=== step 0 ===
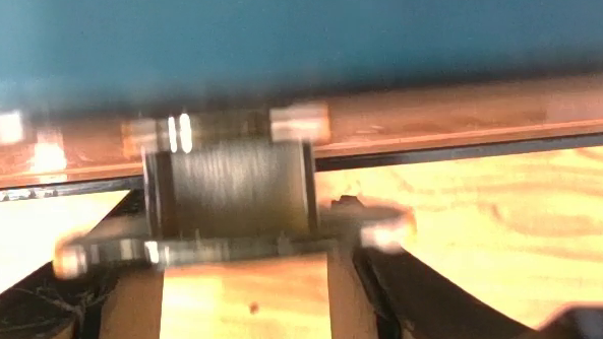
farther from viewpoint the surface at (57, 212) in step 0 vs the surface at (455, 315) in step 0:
The surface at (57, 212) in step 0.
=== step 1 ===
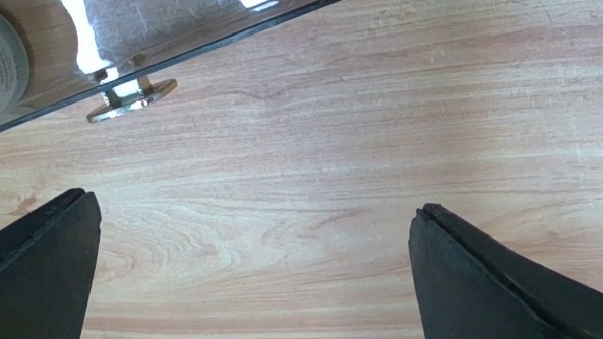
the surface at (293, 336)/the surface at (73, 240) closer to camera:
The surface at (73, 240).
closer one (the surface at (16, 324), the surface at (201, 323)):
The surface at (16, 324).
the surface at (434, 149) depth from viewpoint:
28.7 cm.
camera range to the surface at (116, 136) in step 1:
32.6 cm.
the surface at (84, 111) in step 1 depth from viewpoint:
32.5 cm.
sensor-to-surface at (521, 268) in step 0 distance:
20.4 cm.
